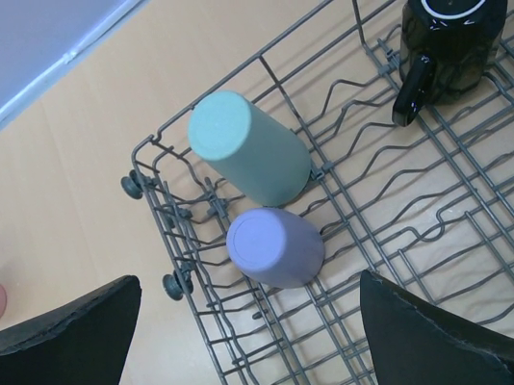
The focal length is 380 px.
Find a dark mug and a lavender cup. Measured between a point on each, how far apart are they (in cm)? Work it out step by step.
Dark mug: at (450, 38), depth ≈ 27.8 cm
Lavender cup: at (275, 247), depth ≈ 30.0 cm
Offset in the image plane ≈ 20.2 cm
Depth offset = 30.0 - 27.8 = 2.2 cm
Total distance = sqrt(offset in the image plane^2 + depth offset^2) = sqrt(20.2^2 + 2.2^2) = 20.3 cm
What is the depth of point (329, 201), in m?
0.407
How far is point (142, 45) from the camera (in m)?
0.541
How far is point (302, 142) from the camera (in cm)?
40.6
